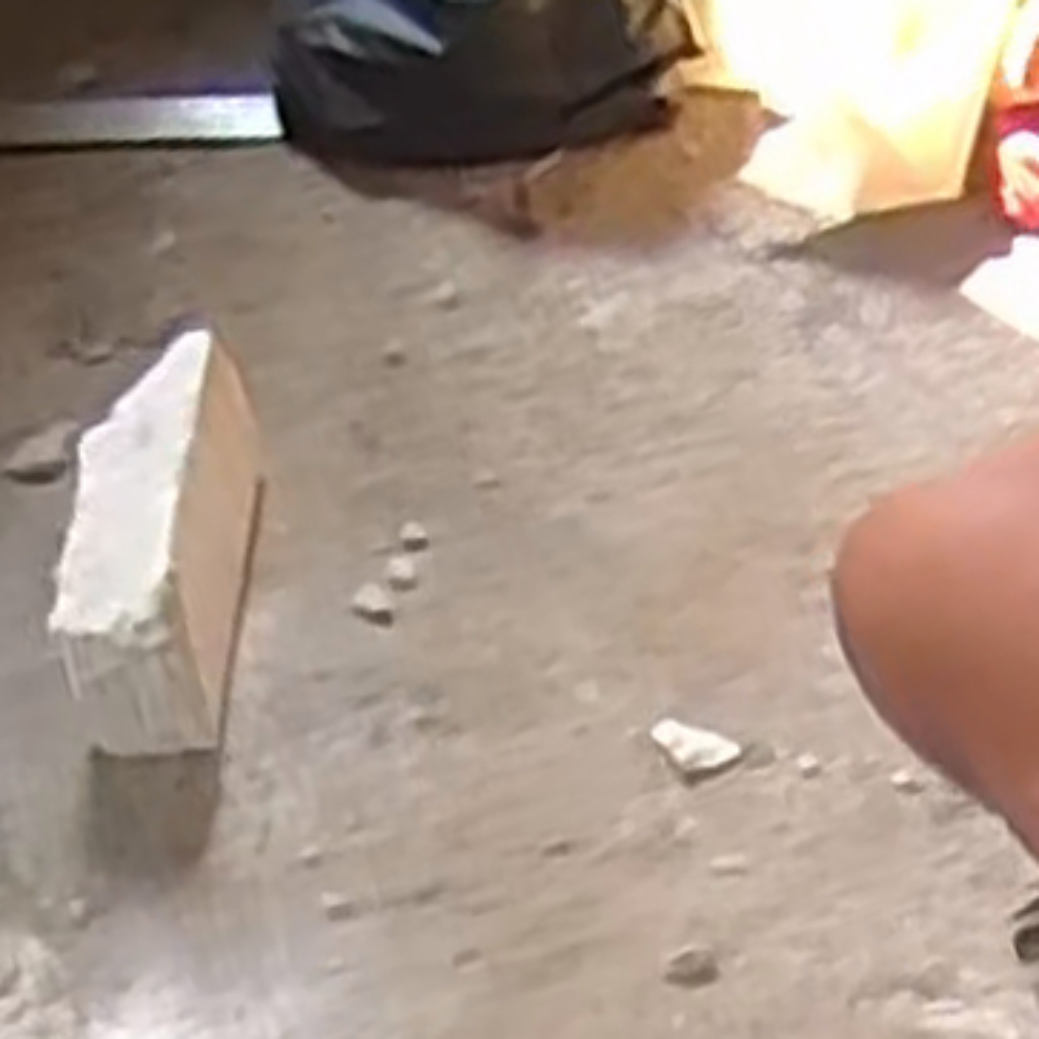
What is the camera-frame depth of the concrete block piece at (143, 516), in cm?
93.9
